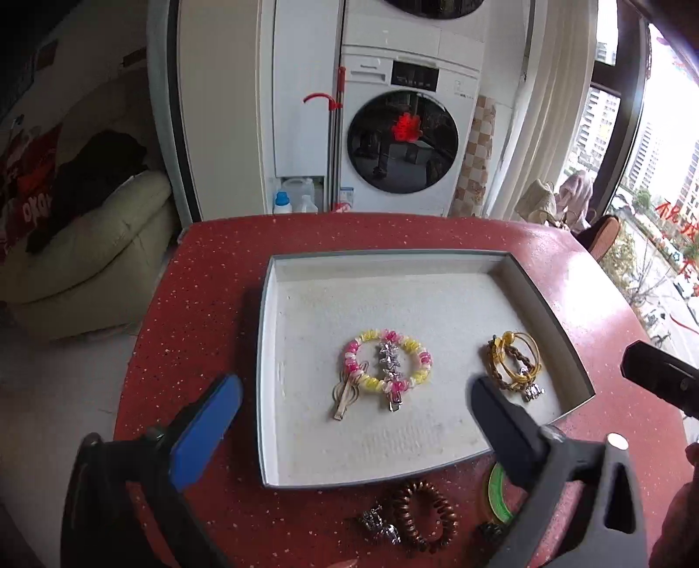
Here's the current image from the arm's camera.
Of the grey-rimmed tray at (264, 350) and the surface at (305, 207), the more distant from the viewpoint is the surface at (305, 207).
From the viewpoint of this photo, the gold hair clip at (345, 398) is 199 mm away.
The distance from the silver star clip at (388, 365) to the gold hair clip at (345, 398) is 44 mm.
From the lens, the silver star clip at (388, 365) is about 216 mm away.
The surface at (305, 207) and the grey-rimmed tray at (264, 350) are 1004 mm apart.
